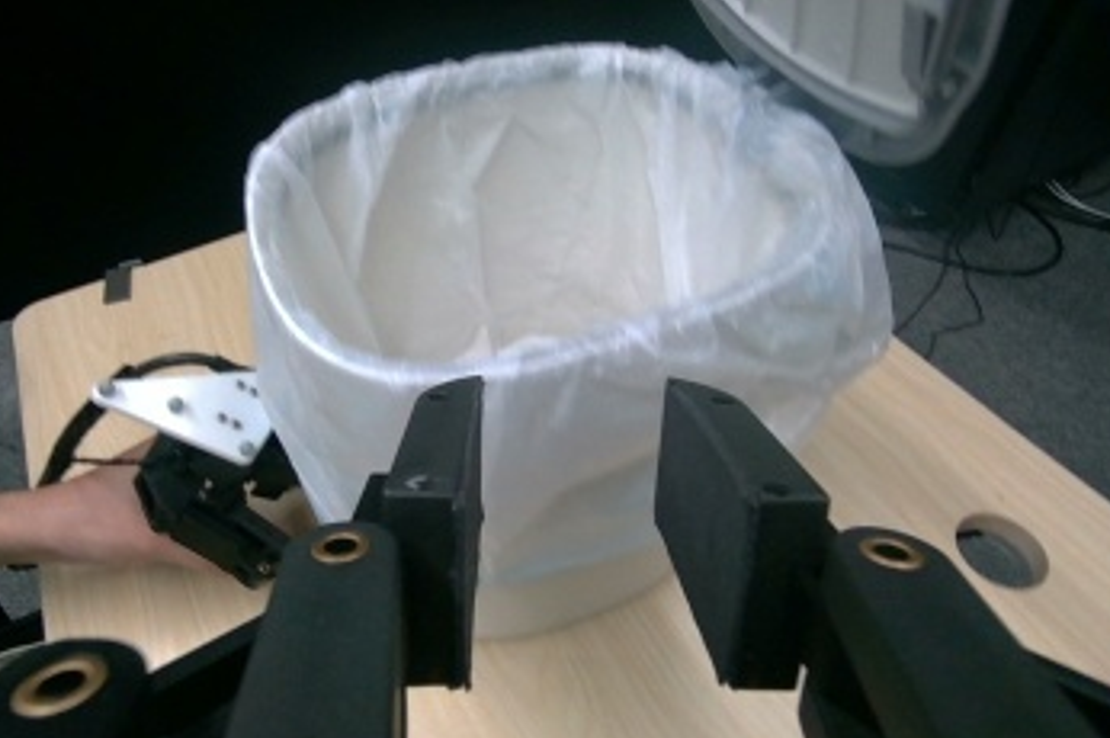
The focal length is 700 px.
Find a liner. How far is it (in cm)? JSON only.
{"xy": [579, 267], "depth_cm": 41.3}
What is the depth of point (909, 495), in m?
0.440
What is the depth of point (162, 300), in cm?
58.2
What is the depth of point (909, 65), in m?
0.195
